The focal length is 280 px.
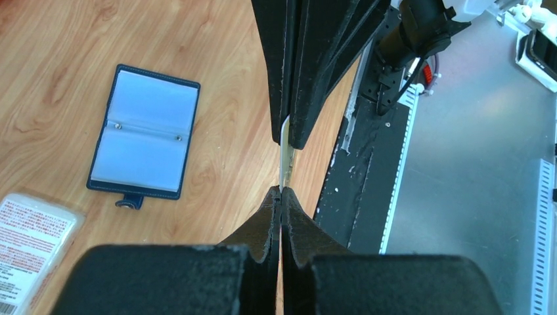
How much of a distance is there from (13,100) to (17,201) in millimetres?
120

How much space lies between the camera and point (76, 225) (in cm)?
29.6

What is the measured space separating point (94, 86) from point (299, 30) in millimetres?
345

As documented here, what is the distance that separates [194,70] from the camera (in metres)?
0.391

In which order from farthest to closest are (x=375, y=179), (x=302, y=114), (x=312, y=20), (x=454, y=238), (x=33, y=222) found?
1. (x=454, y=238)
2. (x=375, y=179)
3. (x=33, y=222)
4. (x=302, y=114)
5. (x=312, y=20)

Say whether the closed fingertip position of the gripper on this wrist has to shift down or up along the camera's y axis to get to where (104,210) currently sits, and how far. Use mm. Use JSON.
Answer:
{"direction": "down", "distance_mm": 41}

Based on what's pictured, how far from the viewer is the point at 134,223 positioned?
13.18 inches

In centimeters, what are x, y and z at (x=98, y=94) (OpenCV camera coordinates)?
(-22.7, -8.1, 34.6)

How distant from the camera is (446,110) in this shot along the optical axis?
53.6 centimetres

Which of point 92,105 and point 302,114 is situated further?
point 92,105

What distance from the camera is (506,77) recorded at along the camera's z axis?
616mm

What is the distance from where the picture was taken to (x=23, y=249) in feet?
0.899

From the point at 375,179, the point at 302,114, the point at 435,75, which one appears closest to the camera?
the point at 302,114

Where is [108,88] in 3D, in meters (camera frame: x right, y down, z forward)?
(-0.219, -0.089, 0.350)

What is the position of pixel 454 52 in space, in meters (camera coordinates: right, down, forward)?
(0.349, -0.220, 0.573)

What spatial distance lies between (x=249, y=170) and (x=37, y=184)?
0.784 feet

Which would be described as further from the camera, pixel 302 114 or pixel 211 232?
pixel 211 232

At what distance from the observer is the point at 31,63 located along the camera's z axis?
327 mm

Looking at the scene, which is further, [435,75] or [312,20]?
[435,75]

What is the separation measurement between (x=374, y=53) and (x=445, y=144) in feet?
0.696

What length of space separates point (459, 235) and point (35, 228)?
59.9 cm

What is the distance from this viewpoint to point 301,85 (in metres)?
0.110

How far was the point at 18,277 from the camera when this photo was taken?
0.269m

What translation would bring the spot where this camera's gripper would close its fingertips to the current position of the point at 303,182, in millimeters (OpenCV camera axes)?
(31, 14, 267)

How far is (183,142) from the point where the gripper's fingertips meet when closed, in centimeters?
25.0

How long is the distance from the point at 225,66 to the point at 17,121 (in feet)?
0.822

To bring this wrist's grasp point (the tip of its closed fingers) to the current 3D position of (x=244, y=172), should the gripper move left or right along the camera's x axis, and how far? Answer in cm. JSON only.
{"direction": "left", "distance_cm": 5.3}
